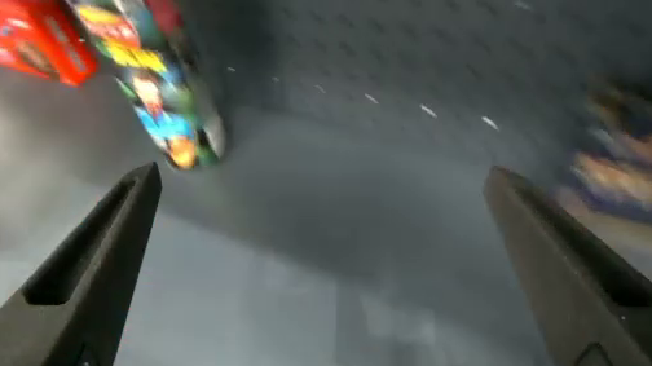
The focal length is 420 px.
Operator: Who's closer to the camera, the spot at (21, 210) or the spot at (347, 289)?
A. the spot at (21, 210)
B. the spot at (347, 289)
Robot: B
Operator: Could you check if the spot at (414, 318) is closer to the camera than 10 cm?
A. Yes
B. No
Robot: B
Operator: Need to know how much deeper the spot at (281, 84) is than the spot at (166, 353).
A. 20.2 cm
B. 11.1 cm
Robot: B
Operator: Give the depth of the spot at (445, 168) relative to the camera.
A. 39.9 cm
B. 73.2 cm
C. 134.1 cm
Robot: A
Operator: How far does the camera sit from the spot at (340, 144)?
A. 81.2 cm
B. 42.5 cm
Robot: B
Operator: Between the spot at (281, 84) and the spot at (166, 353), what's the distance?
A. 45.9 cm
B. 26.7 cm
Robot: B
